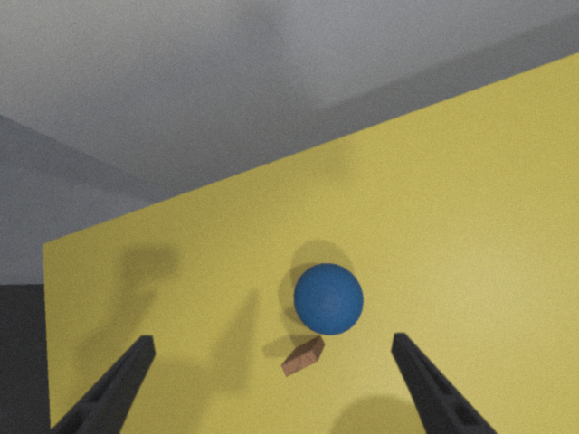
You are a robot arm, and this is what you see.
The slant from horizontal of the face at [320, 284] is 25°.
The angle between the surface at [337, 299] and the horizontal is 20°.
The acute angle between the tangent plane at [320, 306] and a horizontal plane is 11°.
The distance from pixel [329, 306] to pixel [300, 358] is 4 cm.
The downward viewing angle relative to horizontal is 73°.
